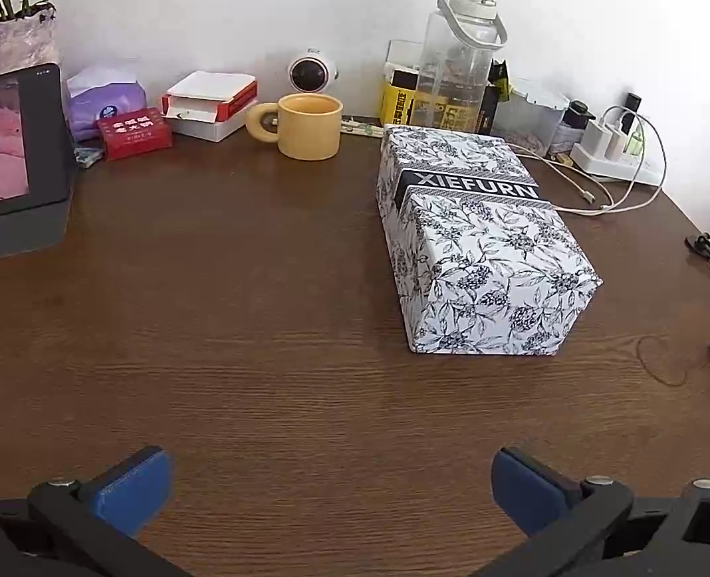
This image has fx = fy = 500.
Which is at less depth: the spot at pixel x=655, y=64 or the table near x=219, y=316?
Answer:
The table near x=219, y=316.
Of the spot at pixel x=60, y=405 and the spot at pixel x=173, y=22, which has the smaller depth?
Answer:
The spot at pixel x=60, y=405.
